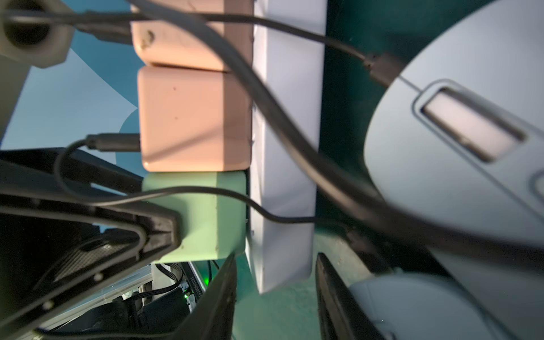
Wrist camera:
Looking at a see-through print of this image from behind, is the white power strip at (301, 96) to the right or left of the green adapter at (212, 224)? left
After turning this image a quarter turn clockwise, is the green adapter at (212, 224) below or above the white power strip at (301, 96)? above
